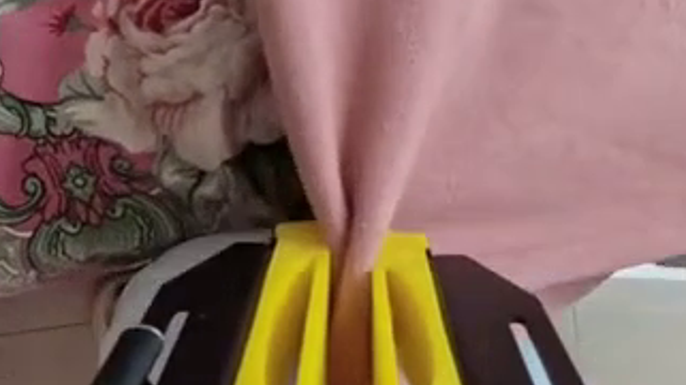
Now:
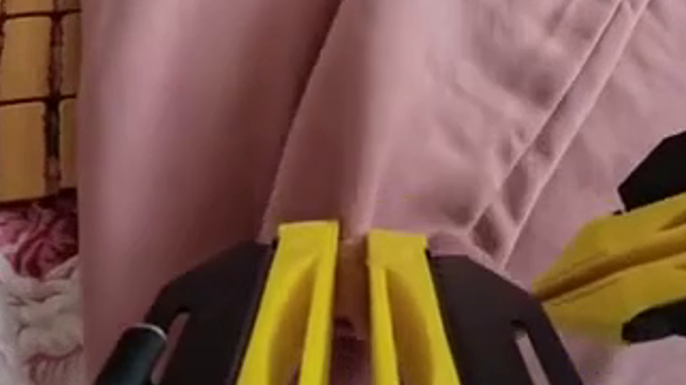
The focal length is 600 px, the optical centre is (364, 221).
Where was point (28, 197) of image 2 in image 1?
out of view
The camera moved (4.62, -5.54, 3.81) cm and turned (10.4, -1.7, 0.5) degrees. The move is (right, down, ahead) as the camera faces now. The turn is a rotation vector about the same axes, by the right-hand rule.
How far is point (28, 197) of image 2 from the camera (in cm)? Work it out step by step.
Match in image 1: out of view, so can't triangulate
Depth ≈ 21.2 cm
